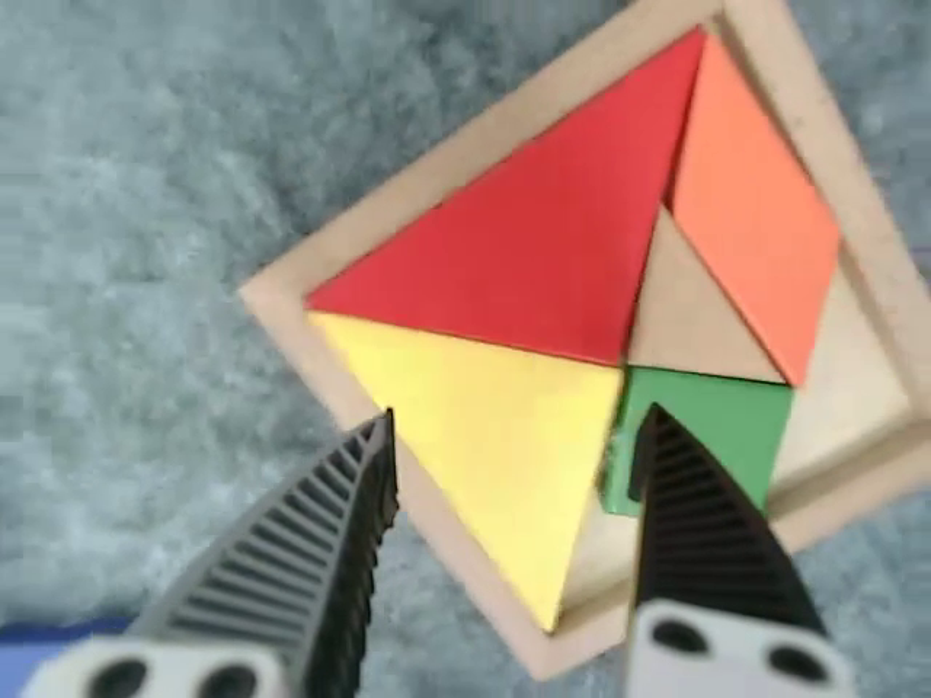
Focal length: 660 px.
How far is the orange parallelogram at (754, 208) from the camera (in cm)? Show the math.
True size ≈ 2.4 cm
Edge pixels: (694, 248), (805, 176)
Size in the image = √((805 - 694)² + (248 - 176)²) = 132 px
Depth = focal length × true size / size in the image = 660 × 2.4 / 132 = 12.0 cm
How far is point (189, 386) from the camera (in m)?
0.14
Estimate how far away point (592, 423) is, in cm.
13.9
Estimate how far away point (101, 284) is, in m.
0.13
